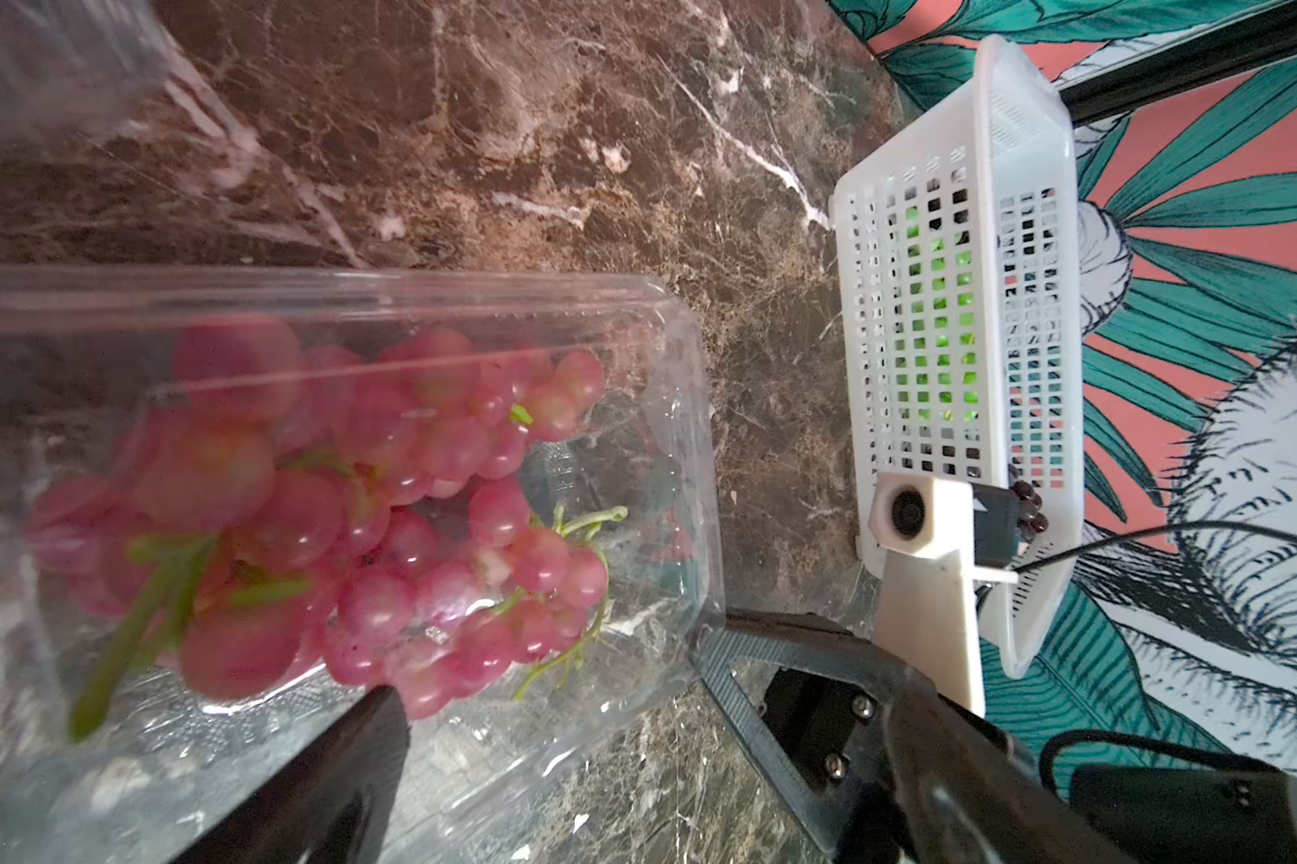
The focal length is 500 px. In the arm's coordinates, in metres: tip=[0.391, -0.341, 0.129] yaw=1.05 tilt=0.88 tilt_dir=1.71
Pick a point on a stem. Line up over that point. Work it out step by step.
Stem: at (616, 514)
Spot straight below the gripper: (429, 590)
Offset right in the image ≈ 0.080 m
Offset up in the image ≈ 0.018 m
Image right, in the arm's axes = (cos(yaw), sin(yaw)) = (cos(1.05), sin(1.05)) = (0.498, 0.867)
Image up, in the arm's axes = (-sin(yaw), cos(yaw)) = (-0.867, 0.498)
Move = offset right × image right + offset up × image up = 0.080 × (0.498, 0.867) + 0.018 × (-0.867, 0.498) = (0.024, 0.078) m
New position = tip + move = (0.391, -0.341) + (0.024, 0.078) = (0.415, -0.263) m
Distance to move = √(0.024² + 0.078²) = 0.082 m
Already lined up (within 0.02 m)? 0.082 ≥ 0.02, so no
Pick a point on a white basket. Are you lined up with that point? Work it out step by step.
White basket: at (955, 207)
Spot straight below the gripper: (429, 590)
Offset right in the image ≈ 0.247 m
Offset up in the image ≈ 0.168 m
Image right, in the arm's axes = (cos(yaw), sin(yaw)) = (cos(1.05), sin(1.05)) = (0.498, 0.867)
Image up, in the arm's axes = (-sin(yaw), cos(yaw)) = (-0.867, 0.498)
Move = offset right × image right + offset up × image up = 0.247 × (0.498, 0.867) + 0.168 × (-0.867, 0.498) = (-0.023, 0.298) m
New position = tip + move = (0.391, -0.341) + (-0.023, 0.298) = (0.368, -0.043) m
Distance to move = √((-0.023)² + 0.298²) = 0.299 m
Lined up (within 0.02 m)? 0.299 ≥ 0.02, so no
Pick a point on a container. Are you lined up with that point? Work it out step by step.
Container: at (60, 342)
Spot straight below the gripper: (429, 590)
Offset right in the image ≈ -0.086 m
Offset up in the image ≈ 0.071 m
Image right, in the arm's axes = (cos(yaw), sin(yaw)) = (cos(1.05), sin(1.05)) = (0.498, 0.867)
Image up, in the arm's axes = (-sin(yaw), cos(yaw)) = (-0.867, 0.498)
Move = offset right × image right + offset up × image up = -0.086 × (0.498, 0.867) + 0.071 × (-0.867, 0.498) = (-0.104, -0.039) m
New position = tip + move = (0.391, -0.341) + (-0.104, -0.039) = (0.287, -0.380) m
Distance to move = √((-0.104)² + (-0.039)²) = 0.111 m
Lined up (within 0.02 m)? 0.111 ≥ 0.02, so no
